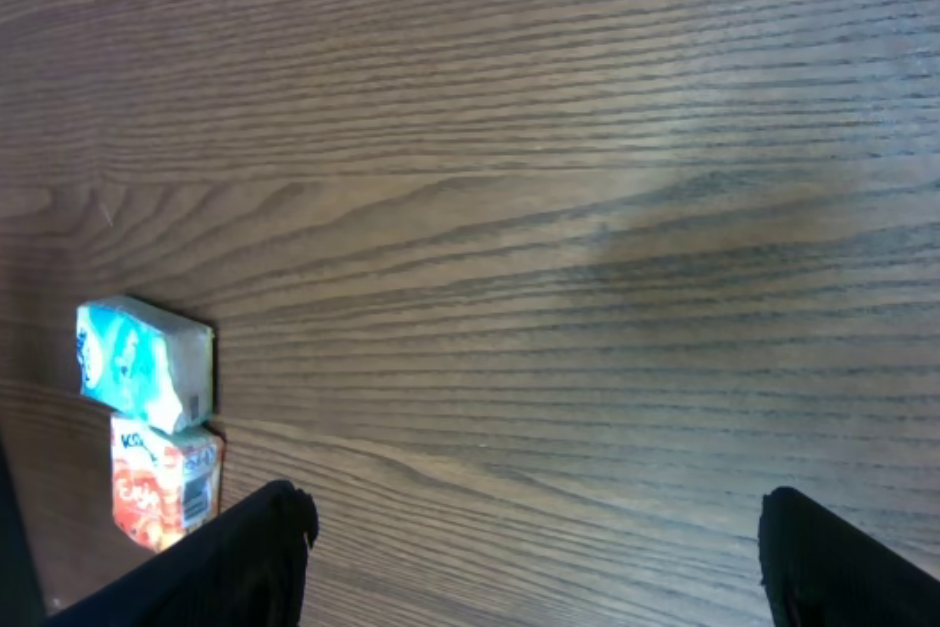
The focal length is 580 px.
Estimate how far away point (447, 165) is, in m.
0.225
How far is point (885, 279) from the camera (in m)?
0.175
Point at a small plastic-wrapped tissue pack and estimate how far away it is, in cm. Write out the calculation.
Position in the image: (145, 347)
Endpoints: (144, 304), (144, 422)
Apparent span = 422 − 304 = 118 px
True span ≈ 5.9 cm
Distance from the camera = focal length × true span ÷ apparent span = 580 × 5.9 ÷ 118 = 29.0 cm
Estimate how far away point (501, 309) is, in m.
0.229
